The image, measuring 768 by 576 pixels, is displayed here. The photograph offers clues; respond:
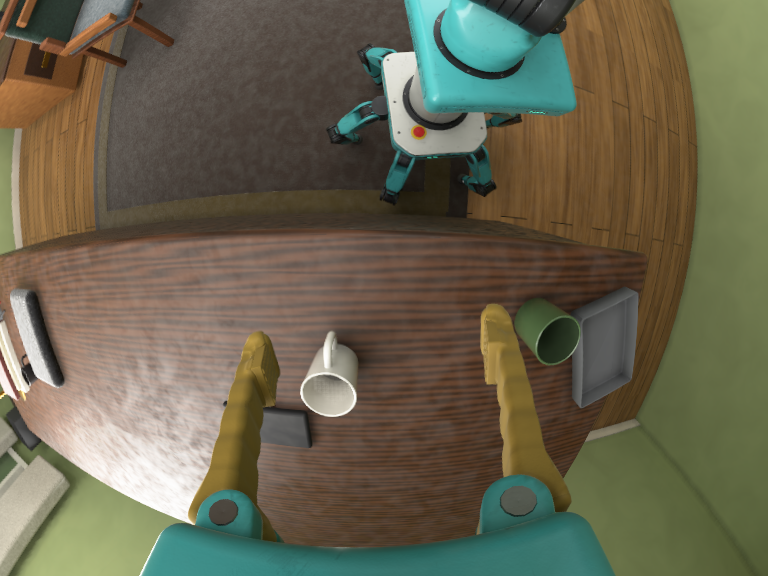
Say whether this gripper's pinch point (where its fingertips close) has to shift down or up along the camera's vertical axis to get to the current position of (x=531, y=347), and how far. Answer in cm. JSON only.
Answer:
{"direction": "down", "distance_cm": 5.6}

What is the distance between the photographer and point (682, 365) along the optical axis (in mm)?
1329

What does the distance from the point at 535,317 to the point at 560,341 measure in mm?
77

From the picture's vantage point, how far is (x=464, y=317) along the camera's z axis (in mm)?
459

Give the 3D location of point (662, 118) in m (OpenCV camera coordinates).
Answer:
(1.761, -1.072, 1.048)

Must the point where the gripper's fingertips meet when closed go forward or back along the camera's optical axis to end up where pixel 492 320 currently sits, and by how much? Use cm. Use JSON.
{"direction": "back", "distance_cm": 2.3}

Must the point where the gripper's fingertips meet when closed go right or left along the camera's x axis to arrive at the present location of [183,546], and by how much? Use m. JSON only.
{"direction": "left", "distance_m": 0.039}

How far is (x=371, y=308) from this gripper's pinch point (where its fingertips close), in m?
0.280

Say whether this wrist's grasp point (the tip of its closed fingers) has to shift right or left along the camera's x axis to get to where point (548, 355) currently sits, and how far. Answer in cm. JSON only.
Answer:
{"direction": "right", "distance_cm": 26.5}

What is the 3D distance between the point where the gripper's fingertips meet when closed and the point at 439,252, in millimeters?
282

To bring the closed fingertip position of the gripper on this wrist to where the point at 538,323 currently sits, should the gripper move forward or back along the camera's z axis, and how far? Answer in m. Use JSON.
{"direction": "forward", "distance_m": 0.213}

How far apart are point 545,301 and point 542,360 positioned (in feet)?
0.319

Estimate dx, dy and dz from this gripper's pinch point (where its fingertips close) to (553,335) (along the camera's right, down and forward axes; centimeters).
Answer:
(29.2, 4.8, 26.7)

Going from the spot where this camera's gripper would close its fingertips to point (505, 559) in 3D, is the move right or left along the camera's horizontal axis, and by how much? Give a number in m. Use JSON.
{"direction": "right", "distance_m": 0.026}

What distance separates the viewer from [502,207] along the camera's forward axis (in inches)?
49.41

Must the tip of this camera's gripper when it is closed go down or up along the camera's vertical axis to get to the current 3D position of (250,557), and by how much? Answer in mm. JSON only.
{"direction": "down", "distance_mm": 21}

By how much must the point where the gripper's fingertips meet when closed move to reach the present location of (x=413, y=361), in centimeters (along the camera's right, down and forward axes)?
(5.4, 9.0, 30.8)

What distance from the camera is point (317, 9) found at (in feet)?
3.066

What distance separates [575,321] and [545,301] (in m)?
0.068

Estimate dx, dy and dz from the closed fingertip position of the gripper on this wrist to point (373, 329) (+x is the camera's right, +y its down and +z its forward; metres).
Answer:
(-0.012, 0.033, 0.290)
